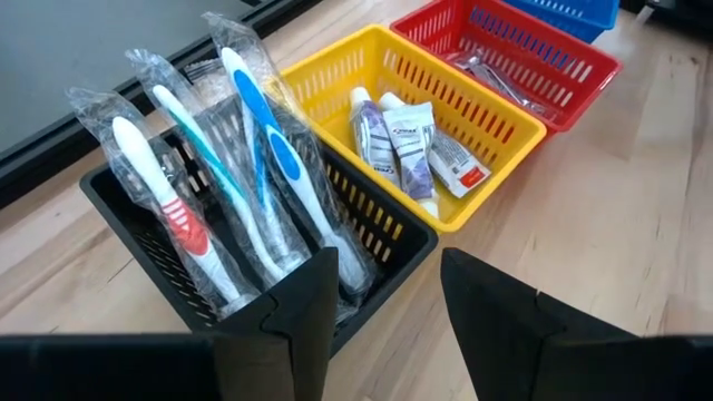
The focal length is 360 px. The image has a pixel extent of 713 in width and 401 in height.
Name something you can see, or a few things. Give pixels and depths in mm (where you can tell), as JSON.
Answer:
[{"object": "black basket", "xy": [157, 252]}, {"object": "yellow basket", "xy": [490, 167]}, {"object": "red basket", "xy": [579, 66], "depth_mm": 294}]

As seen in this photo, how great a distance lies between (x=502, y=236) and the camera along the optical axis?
0.816 feet

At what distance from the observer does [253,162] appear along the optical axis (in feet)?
0.677

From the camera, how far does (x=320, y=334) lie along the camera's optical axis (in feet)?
0.266

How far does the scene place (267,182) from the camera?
0.206m

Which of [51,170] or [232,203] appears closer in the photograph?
[232,203]

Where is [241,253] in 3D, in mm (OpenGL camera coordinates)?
(-67, -28, -204)

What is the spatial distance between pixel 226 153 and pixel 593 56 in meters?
0.287

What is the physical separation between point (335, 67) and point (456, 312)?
22.2 centimetres

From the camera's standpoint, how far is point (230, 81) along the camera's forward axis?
0.213m

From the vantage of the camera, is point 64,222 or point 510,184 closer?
point 64,222

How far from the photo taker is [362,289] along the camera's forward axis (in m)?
0.197

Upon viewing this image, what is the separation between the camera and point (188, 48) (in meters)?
0.302

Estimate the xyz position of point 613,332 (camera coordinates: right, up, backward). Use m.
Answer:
(0.042, -0.021, -0.059)

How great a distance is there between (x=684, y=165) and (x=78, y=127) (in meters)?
0.473

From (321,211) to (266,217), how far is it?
0.099 ft

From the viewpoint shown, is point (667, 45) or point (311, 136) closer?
point (311, 136)

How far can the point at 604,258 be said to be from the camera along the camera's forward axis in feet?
0.805
